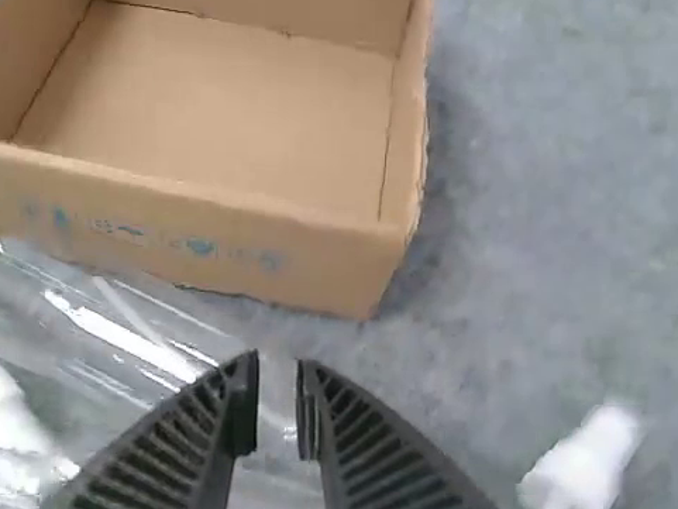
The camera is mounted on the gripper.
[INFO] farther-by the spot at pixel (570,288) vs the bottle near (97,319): 48 millimetres
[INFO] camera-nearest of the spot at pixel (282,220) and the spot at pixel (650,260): The spot at pixel (282,220)
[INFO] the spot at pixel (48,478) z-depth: 185 millimetres
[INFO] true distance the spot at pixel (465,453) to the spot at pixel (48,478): 131 millimetres
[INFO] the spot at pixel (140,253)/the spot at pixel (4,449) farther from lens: The spot at pixel (140,253)
